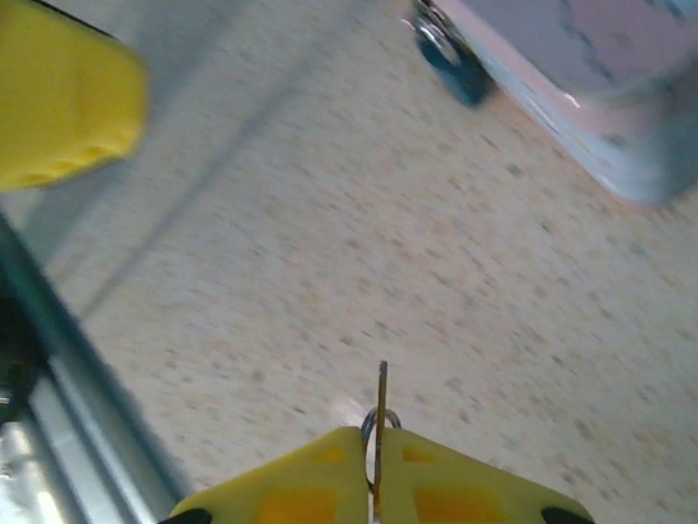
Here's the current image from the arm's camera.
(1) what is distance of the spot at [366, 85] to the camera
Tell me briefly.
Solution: Somewhere near 23cm.
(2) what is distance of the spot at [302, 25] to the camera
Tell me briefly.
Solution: Somewhere near 26cm.
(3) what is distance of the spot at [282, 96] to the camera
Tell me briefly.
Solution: Somewhere near 26cm.
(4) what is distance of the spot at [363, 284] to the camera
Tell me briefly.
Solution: Somewhere near 20cm.
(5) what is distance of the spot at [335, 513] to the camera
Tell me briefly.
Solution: Somewhere near 6cm.
